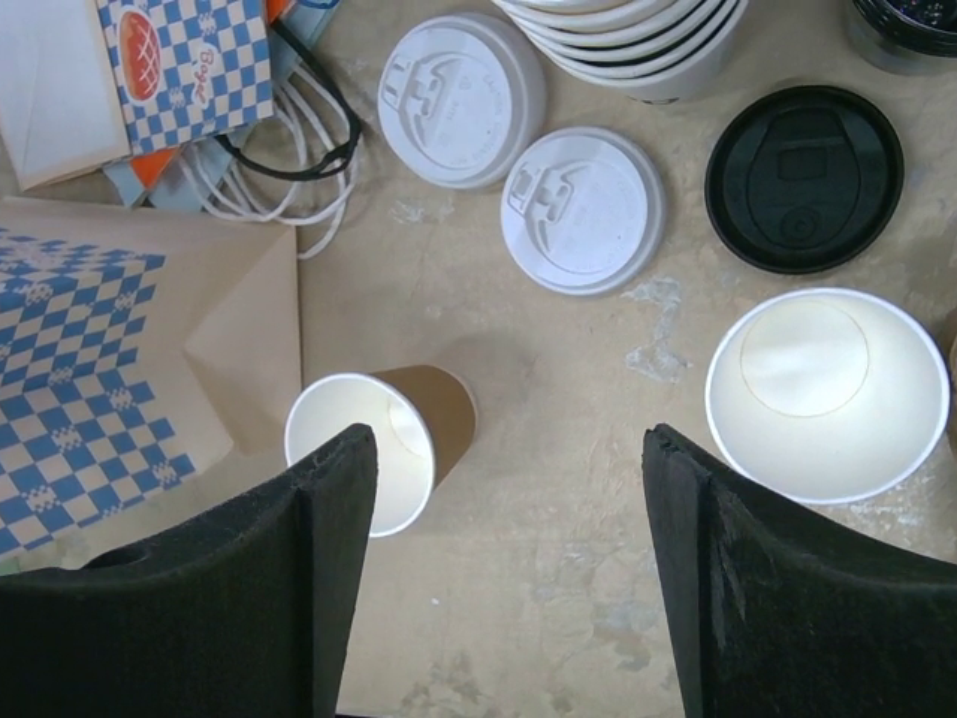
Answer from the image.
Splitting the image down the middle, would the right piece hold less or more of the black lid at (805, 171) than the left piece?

more

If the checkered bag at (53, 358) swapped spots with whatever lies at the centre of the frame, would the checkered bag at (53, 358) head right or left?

right

